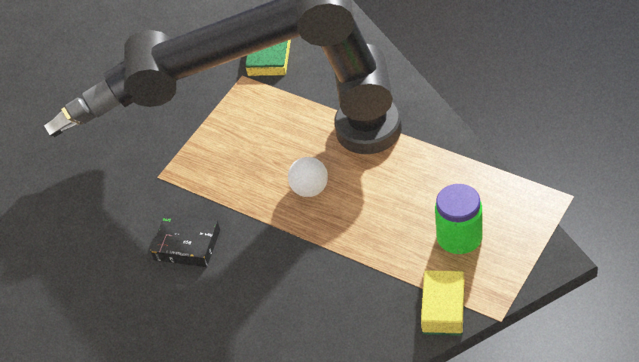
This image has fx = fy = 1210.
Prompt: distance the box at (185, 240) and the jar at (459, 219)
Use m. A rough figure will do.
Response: Around 0.4 metres, point to point.

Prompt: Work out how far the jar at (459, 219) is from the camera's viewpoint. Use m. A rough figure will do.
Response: It's 1.8 metres away.

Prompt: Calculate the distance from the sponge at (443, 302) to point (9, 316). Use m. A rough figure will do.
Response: About 0.7 metres apart.

